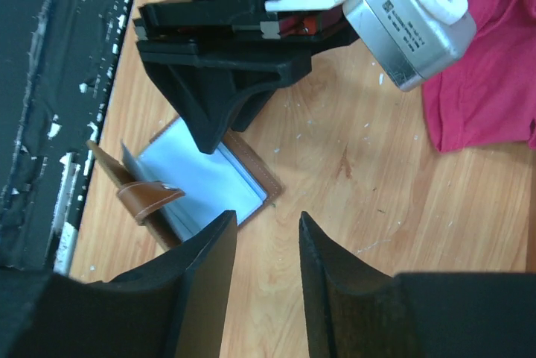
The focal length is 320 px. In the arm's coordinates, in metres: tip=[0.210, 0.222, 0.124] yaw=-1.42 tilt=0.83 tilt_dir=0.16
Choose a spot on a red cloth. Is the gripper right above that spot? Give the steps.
Red cloth: pixel (514, 95)
Where the gripper would land: (272, 195)
Offset right in the picture ~ 0.168 m
Offset up in the picture ~ 0.073 m
Picture right, in the arm's axes = (cos(yaw), sin(yaw)) = (cos(-1.42), sin(-1.42)) = (0.150, -0.989)
Picture up, in the arm's axes = (-sin(yaw), cos(yaw)) = (0.989, 0.150)
Move = offset right * picture right + offset up * picture up = 0.168 * (0.150, -0.989) + 0.073 * (0.989, 0.150) = (0.097, -0.155) m
New position = tip + move = (0.210, 0.222) + (0.097, -0.155) = (0.307, 0.067) m
Distance to move = sqrt(0.097**2 + (-0.155)**2) = 0.183 m
Lined up (within 0.02 m)? 0.183 >= 0.02, so no
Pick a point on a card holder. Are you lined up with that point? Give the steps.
Card holder: pixel (170, 165)
Where the gripper would land: (272, 195)
Offset right in the picture ~ -0.083 m
Offset up in the picture ~ 0.024 m
Picture right, in the arm's axes = (cos(yaw), sin(yaw)) = (cos(-1.42), sin(-1.42)) = (0.150, -0.989)
Picture up, in the arm's axes = (-sin(yaw), cos(yaw)) = (0.989, 0.150)
Move = offset right * picture right + offset up * picture up = -0.083 * (0.150, -0.989) + 0.024 * (0.989, 0.150) = (0.011, 0.086) m
New position = tip + move = (0.210, 0.222) + (0.011, 0.086) = (0.221, 0.308) m
Distance to move = sqrt(0.011**2 + 0.086**2) = 0.087 m
Lined up (within 0.02 m)? 0.087 >= 0.02, so no
